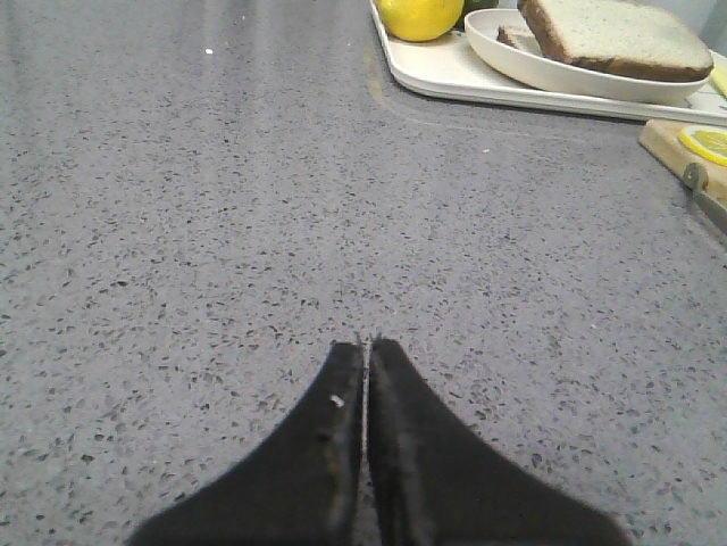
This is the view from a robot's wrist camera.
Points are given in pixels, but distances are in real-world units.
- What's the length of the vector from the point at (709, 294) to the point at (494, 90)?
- Around 20.4 centimeters.
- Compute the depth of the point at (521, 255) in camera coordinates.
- Around 24.4 centimeters.
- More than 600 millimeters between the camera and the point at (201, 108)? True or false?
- False.
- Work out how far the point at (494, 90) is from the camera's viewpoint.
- Around 38.7 centimeters.
